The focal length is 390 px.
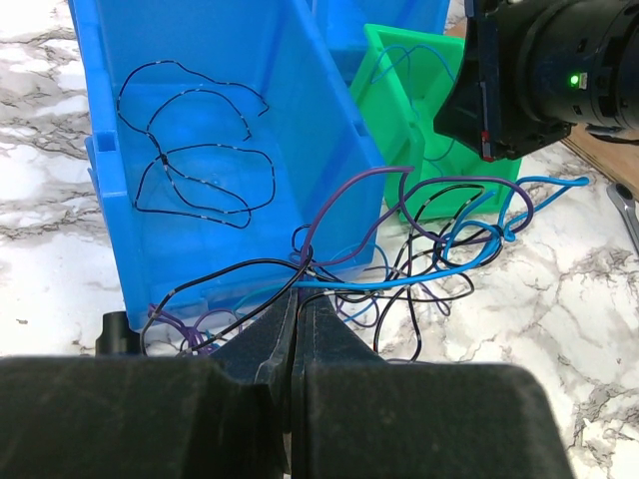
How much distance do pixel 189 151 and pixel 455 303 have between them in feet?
0.857

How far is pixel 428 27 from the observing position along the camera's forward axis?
16.19 inches

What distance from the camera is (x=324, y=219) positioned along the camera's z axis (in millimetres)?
290

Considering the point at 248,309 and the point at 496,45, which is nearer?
the point at 496,45

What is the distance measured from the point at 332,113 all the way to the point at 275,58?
0.372 ft

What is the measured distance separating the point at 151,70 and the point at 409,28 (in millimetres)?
281

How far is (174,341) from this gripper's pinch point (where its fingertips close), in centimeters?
14.6

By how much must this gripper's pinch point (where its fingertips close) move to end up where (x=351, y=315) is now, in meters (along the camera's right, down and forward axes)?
(0.029, 0.037, 0.155)

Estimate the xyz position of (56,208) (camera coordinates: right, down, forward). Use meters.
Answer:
(-0.186, -0.025, 0.271)

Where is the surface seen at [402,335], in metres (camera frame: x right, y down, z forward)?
(0.064, 0.072, 0.309)

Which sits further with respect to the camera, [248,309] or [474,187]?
[474,187]

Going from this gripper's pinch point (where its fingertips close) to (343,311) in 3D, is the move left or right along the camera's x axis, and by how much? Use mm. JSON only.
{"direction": "right", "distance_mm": 23}

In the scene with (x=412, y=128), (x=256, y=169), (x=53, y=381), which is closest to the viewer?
(x=53, y=381)

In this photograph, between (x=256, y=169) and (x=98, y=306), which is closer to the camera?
(x=98, y=306)

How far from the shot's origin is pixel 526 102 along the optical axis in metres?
0.207

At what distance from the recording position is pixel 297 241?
0.313 metres

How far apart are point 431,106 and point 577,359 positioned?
30.0cm

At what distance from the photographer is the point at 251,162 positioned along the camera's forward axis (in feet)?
1.106

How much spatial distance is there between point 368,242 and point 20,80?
0.306 metres

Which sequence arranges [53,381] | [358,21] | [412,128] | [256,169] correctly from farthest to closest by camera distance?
[358,21], [256,169], [412,128], [53,381]

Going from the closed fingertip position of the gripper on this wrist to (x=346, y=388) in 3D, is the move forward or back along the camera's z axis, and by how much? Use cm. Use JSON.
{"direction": "back", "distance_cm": 11.8}

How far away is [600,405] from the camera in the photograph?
0.337 m

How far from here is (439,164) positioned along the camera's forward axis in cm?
41.4

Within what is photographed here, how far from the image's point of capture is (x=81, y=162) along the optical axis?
0.293 metres

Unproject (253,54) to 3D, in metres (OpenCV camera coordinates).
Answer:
(-0.062, -0.171, 0.349)

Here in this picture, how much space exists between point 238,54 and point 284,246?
181mm

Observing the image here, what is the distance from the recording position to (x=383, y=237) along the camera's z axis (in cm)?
35.0
